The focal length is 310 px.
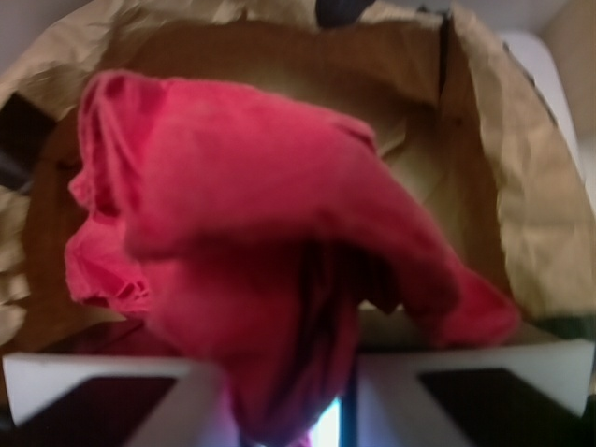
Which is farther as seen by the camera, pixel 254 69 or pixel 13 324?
pixel 254 69

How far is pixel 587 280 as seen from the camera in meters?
0.09

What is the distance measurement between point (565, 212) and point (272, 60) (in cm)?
15.0

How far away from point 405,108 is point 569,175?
0.12 m

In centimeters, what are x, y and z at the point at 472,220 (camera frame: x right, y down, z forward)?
(10.1, -0.2, 17.9)

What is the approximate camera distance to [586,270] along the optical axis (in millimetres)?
87

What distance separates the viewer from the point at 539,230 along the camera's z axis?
93 millimetres

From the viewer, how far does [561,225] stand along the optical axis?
0.09 metres

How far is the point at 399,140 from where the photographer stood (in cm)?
19.1

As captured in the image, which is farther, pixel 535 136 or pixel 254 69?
pixel 254 69

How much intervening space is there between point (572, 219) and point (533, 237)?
0.01 meters

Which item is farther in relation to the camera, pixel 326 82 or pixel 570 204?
pixel 326 82

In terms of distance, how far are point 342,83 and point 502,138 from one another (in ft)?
0.37

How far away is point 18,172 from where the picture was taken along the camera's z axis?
0.351ft

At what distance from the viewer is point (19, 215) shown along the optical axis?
115 mm

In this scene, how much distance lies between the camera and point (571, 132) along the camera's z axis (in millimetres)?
189

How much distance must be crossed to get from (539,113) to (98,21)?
0.506 feet

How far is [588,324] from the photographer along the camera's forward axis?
0.08 meters

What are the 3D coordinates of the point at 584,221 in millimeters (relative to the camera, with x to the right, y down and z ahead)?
(87, -1, 89)

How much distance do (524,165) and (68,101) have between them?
161 millimetres

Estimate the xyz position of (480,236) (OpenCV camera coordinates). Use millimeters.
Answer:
(103, 7, 174)
